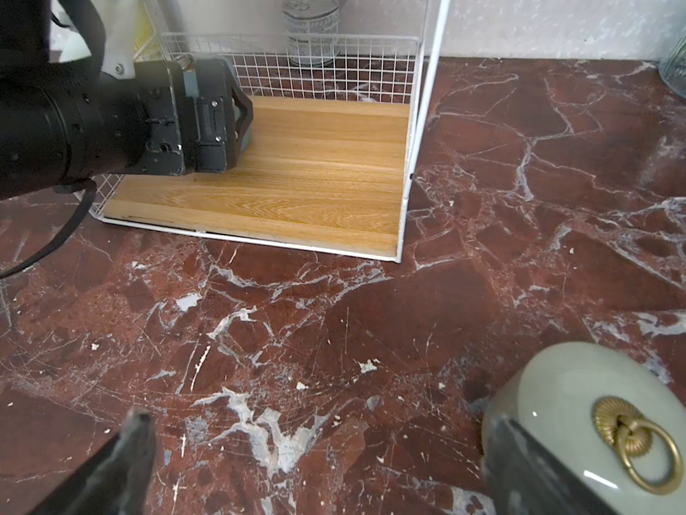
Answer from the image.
How far would my fingertips travel in a straight line to get to the beige round-lidded canister located at column 603, row 414? I need it in centimetres.
~13.9 cm
